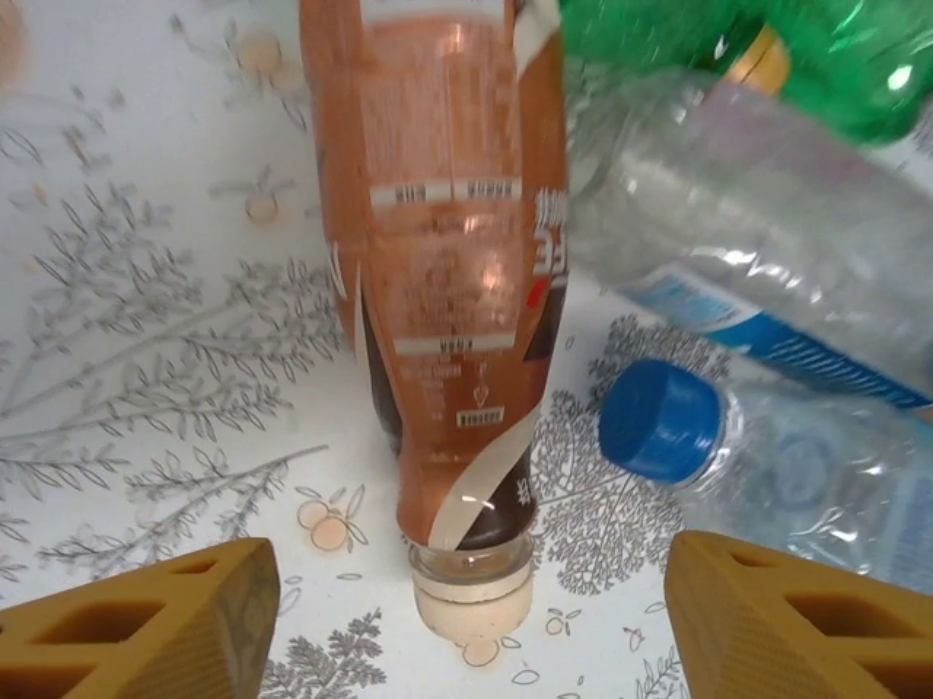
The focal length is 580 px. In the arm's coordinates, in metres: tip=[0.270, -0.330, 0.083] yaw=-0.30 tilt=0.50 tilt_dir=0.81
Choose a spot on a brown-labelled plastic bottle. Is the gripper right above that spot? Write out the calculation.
Brown-labelled plastic bottle: pixel (445, 262)
Going straight down, the gripper lands at: (430, 500)
Offset right in the image ≈ 0.001 m
Offset up in the image ≈ 0.052 m
Image right, in the arm's axes = (cos(yaw), sin(yaw)) = (cos(-0.30), sin(-0.30)) = (0.955, -0.296)
Image up, in the arm's axes = (-sin(yaw), cos(yaw)) = (0.296, 0.955)
Move = offset right × image right + offset up × image up = 0.001 × (0.955, -0.296) + 0.052 × (0.296, 0.955) = (0.016, 0.049) m
Target = tip + move = (0.270, -0.330) + (0.016, 0.049) = (0.286, -0.281) m
Distance to move = √(0.016² + 0.049²) = 0.052 m
Lined up (within 0.02 m)? 0.052 ≥ 0.02, so no
